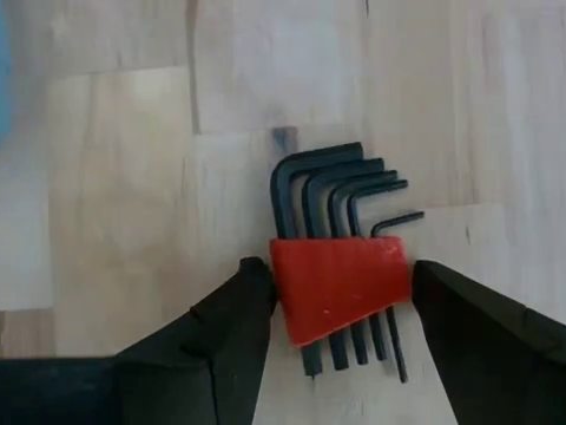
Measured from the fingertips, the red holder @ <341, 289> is 1.4cm away.
